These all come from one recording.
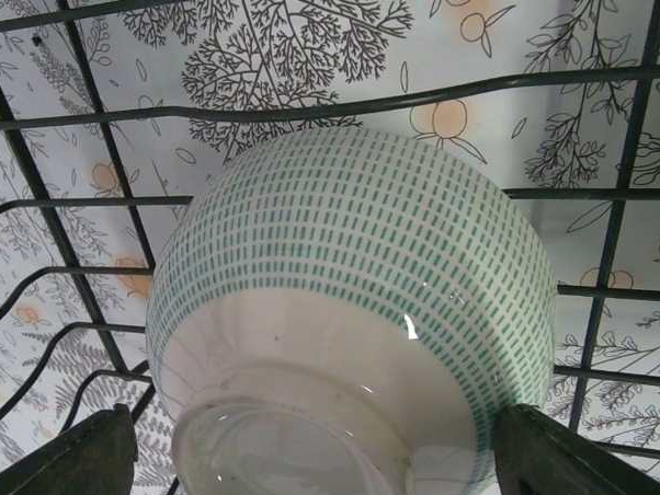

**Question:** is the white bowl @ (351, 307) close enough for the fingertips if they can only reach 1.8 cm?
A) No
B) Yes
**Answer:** A)

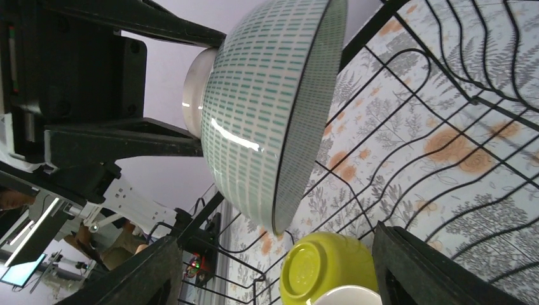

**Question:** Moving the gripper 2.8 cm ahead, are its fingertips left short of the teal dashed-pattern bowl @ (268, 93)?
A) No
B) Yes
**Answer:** A)

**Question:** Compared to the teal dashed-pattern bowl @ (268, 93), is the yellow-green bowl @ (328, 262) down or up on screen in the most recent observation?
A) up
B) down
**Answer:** B)

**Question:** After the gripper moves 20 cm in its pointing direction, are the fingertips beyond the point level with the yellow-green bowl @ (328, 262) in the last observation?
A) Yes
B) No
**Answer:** A)

